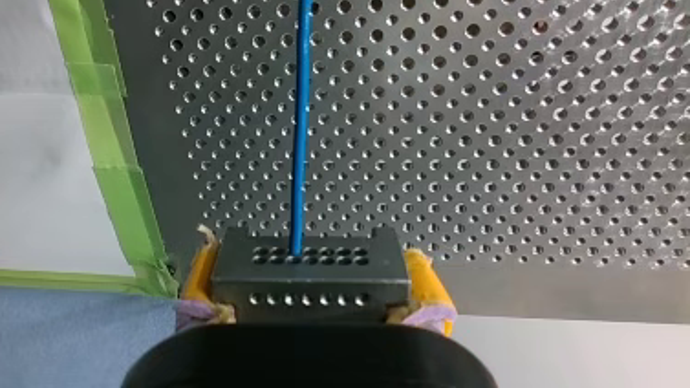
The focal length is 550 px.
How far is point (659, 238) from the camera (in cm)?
41.5
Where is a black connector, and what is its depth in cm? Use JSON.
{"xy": [308, 269], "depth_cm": 11.5}
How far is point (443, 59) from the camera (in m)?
0.367
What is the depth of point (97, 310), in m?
0.621
